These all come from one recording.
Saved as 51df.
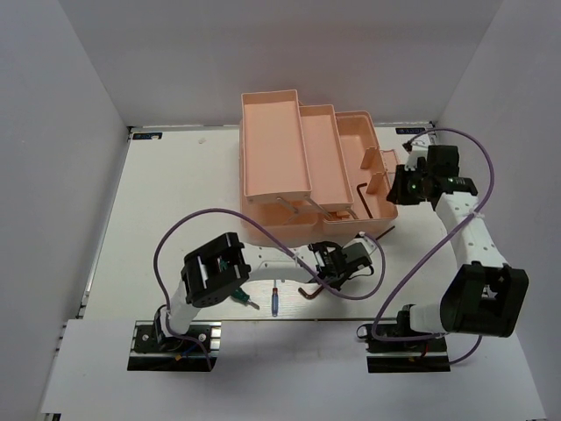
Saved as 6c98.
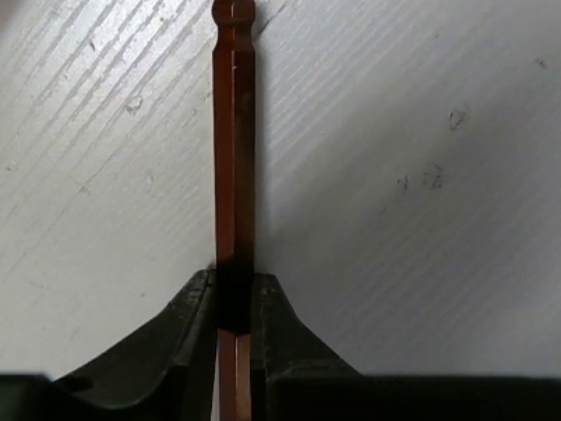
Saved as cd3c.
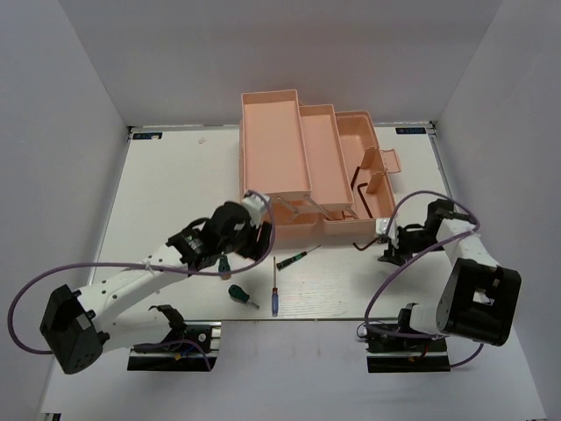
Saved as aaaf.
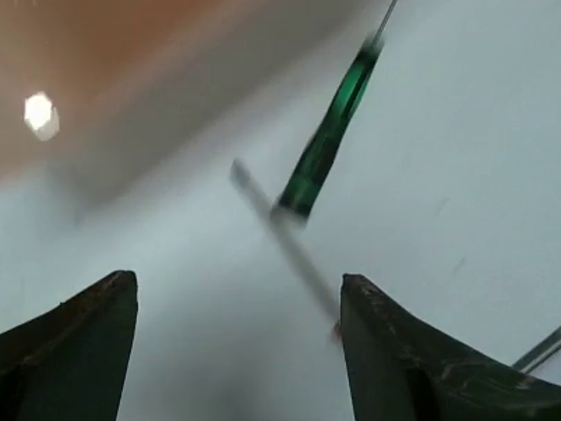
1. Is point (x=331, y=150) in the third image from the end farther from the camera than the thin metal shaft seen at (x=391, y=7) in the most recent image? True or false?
False.
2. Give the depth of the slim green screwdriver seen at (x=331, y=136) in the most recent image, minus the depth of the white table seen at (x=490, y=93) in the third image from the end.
13.9 cm.
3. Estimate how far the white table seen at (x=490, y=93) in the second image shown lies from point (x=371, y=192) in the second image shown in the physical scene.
Roughly 3.7 cm.
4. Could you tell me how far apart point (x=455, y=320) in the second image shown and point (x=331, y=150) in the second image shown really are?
Roughly 5.9 cm.
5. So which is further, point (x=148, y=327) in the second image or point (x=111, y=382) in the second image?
Point (x=148, y=327) in the second image.
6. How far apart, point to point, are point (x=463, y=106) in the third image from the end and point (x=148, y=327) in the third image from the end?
Roughly 9.0 cm.
